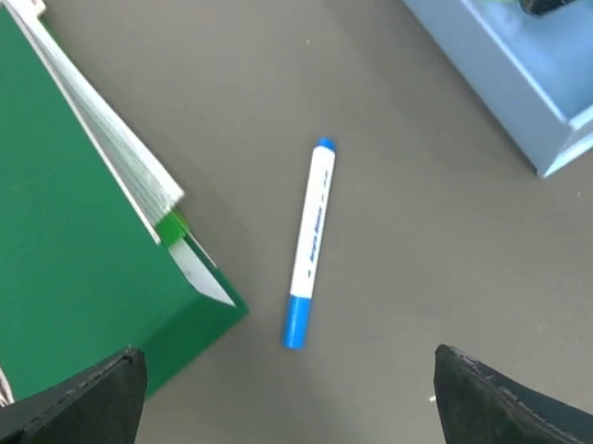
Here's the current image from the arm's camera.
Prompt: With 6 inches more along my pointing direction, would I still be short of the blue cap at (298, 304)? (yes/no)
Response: no

